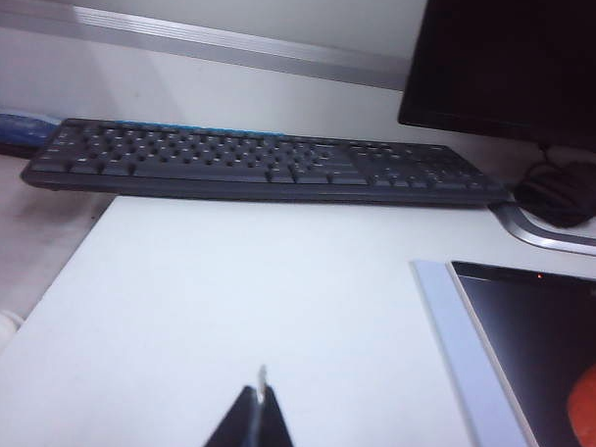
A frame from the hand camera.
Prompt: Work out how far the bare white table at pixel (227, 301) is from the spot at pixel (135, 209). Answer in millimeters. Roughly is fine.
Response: approx. 130 millimeters

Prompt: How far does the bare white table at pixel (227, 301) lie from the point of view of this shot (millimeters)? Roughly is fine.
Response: approx. 276 millimeters

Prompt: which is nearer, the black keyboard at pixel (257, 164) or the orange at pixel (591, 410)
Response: the orange

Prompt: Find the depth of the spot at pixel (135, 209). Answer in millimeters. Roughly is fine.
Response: approx. 354 millimeters

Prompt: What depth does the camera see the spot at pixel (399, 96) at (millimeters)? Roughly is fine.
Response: approx. 577 millimeters

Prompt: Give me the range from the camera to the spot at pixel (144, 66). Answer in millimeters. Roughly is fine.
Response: approx. 541 millimeters

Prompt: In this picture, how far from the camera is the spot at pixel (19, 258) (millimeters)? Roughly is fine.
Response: approx. 362 millimeters

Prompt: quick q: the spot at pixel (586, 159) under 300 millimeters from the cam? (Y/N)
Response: N

